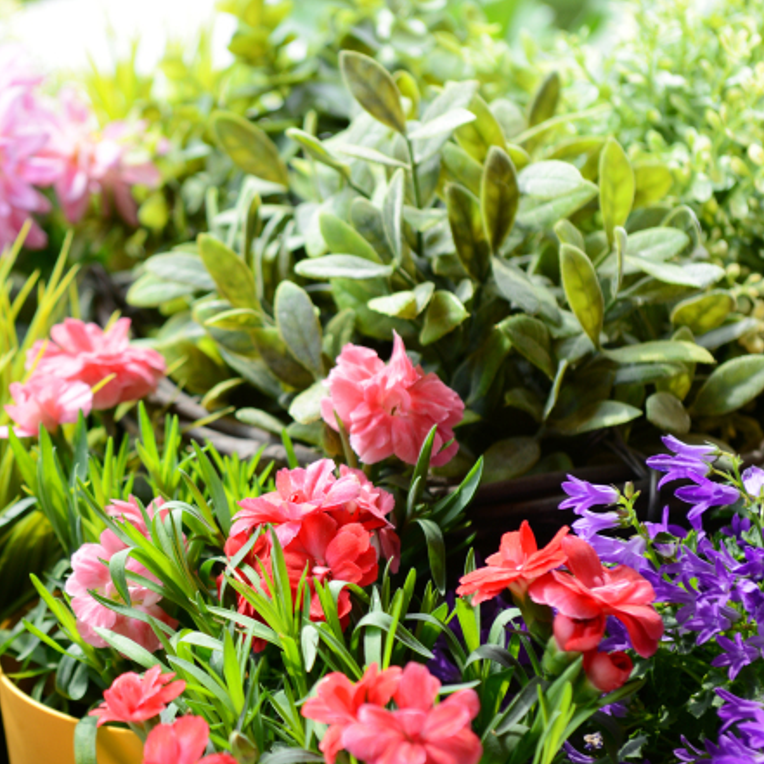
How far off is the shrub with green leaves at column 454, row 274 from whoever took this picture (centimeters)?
72.5 centimeters, roughly.
